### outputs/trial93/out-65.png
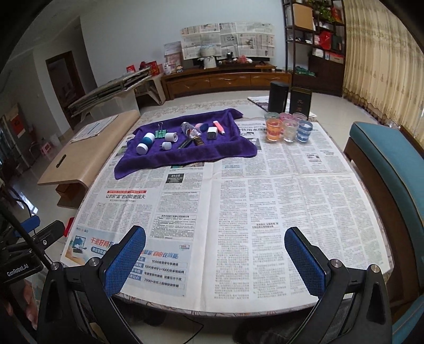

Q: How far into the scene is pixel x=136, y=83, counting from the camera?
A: Around 1280 millimetres
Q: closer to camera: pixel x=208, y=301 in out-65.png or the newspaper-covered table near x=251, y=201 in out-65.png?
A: Pixel x=208, y=301 in out-65.png
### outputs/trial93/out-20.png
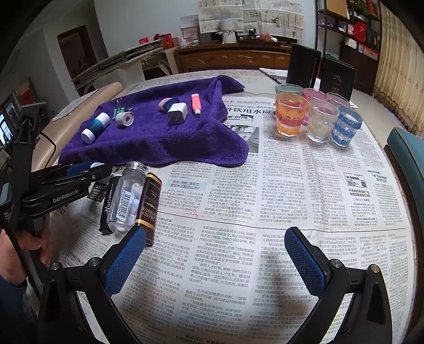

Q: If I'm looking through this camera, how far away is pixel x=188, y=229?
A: Around 149 millimetres
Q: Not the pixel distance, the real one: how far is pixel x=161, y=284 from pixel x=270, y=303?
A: Around 93 millimetres
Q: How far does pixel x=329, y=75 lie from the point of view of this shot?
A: Around 226 millimetres
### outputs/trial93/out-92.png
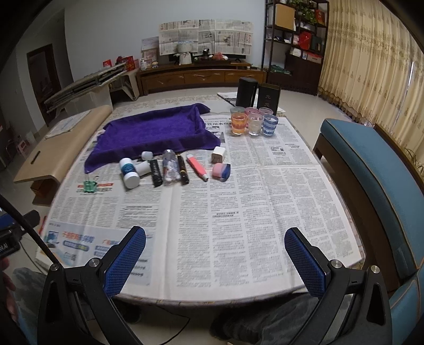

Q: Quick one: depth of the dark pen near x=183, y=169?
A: Around 331 millimetres
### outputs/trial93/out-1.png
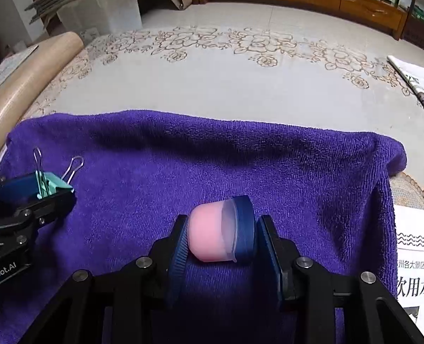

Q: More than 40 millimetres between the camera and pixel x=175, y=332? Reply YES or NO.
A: YES
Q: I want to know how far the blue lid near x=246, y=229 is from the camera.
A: Around 103 millimetres
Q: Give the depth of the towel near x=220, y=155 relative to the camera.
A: Around 136 millimetres
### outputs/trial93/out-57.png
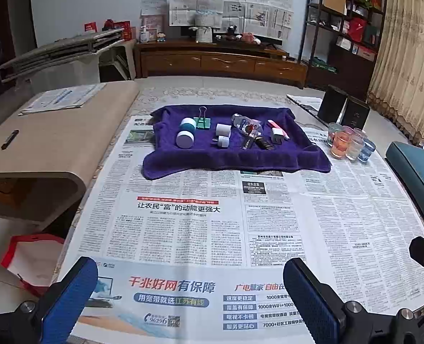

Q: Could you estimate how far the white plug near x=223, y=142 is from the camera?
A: Around 455 millimetres
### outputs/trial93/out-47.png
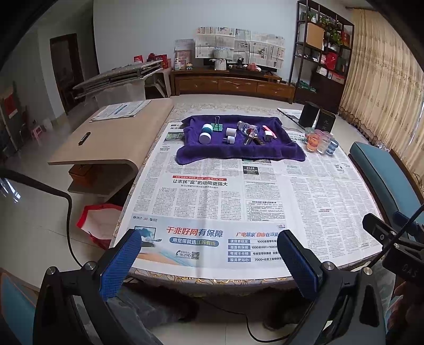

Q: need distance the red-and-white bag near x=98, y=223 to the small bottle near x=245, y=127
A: Around 686 millimetres
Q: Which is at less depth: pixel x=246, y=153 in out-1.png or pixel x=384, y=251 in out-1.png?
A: Pixel x=384, y=251 in out-1.png
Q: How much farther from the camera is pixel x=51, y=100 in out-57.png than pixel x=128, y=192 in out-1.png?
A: 415 millimetres
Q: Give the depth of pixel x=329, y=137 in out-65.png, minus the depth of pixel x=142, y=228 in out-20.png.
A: 320 millimetres
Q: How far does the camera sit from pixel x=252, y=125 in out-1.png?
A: Around 121 millimetres
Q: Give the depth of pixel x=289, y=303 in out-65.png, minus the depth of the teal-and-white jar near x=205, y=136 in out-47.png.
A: -290 millimetres
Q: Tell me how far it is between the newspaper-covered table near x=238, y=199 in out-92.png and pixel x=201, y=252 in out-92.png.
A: Around 122 millimetres
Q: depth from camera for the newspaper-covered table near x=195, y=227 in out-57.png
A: Around 315 millimetres
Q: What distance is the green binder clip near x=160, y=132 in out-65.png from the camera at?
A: Around 500 millimetres
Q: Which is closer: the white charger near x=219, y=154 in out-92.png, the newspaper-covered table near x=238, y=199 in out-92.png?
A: The newspaper-covered table
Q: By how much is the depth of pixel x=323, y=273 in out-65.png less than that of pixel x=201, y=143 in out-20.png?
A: 129 millimetres
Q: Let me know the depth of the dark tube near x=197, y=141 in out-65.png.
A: Around 441 millimetres
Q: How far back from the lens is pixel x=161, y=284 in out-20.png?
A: Around 118 millimetres
